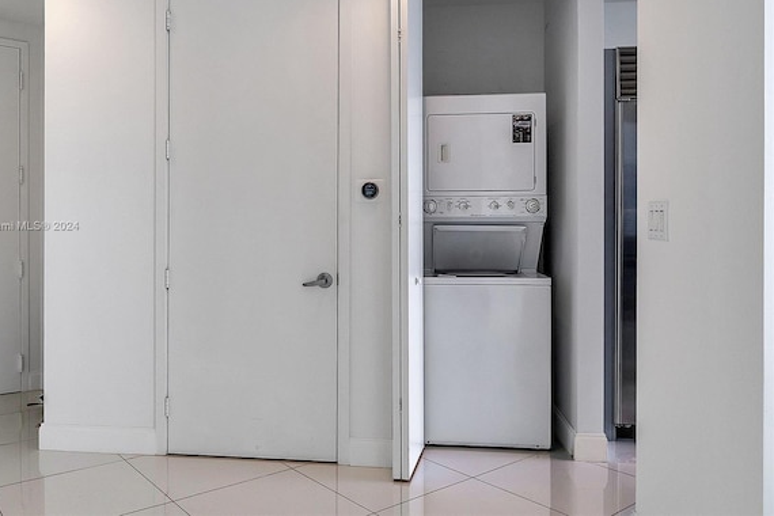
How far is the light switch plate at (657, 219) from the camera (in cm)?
200.8
